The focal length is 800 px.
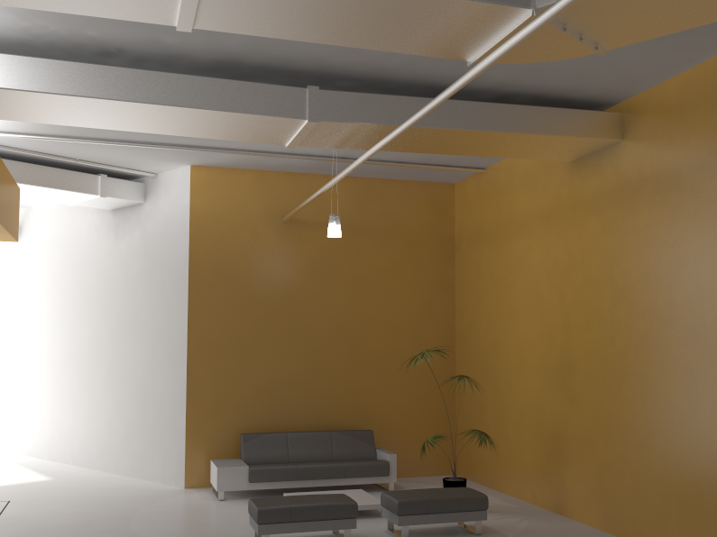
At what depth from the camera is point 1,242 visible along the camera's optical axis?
614 inches

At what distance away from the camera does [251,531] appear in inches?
331

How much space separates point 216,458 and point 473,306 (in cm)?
424

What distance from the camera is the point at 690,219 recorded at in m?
7.24

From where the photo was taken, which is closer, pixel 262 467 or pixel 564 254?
pixel 564 254

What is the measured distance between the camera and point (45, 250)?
46.8ft

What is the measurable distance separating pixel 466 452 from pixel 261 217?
15.0ft

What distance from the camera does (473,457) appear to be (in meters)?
11.5

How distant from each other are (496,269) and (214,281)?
395cm

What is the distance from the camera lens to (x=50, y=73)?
6.74 m

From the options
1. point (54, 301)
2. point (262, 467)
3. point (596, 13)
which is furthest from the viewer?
point (54, 301)

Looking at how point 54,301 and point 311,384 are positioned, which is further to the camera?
point 54,301

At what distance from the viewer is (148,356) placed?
11.8m

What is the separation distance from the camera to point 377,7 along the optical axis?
5.15 metres

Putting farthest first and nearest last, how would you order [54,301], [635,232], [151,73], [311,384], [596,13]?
[54,301] → [311,384] → [635,232] → [151,73] → [596,13]

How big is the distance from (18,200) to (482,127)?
610cm

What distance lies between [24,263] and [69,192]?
4.15 m

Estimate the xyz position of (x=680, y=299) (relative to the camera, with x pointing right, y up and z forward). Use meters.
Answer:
(2.98, -0.29, 7.33)

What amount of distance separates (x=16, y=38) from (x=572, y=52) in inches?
177

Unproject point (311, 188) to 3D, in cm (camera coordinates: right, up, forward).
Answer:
(-69, 117, 1184)

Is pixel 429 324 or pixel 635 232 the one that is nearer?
pixel 635 232

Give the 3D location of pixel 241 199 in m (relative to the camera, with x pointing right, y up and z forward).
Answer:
(-1.68, 0.99, 11.53)

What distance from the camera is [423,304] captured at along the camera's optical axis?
12175mm
